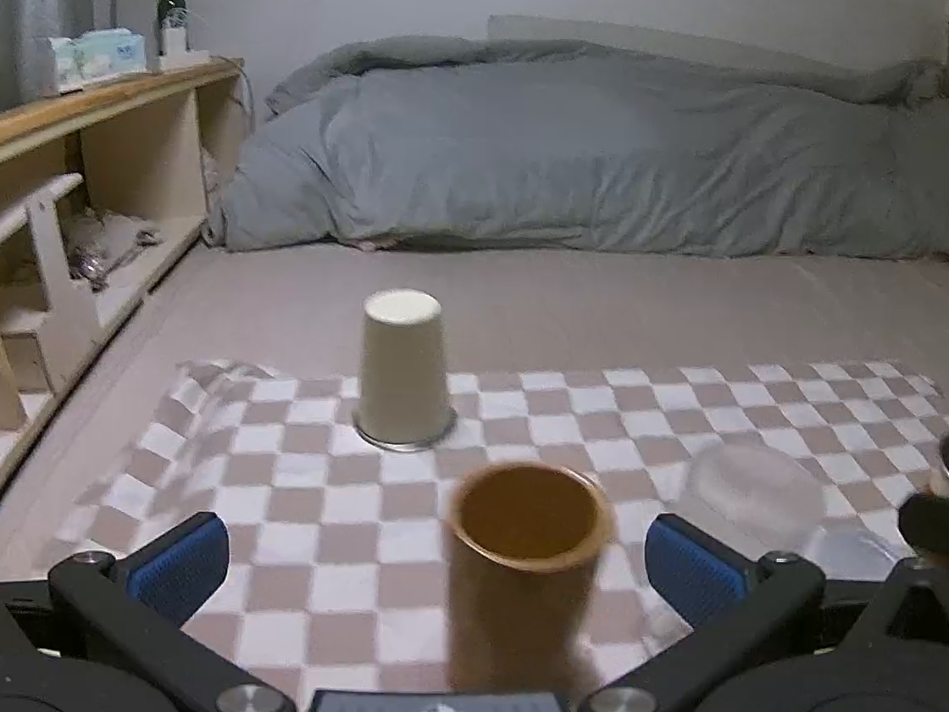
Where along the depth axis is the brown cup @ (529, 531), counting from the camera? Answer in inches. 11.6 in
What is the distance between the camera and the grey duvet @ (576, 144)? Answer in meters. 1.085 m
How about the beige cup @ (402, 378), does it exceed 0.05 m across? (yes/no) Yes
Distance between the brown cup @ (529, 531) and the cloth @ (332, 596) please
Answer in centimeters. 14.1 cm
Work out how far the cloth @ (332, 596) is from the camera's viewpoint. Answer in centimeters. 36.2 cm
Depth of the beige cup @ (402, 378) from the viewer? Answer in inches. 18.7 in
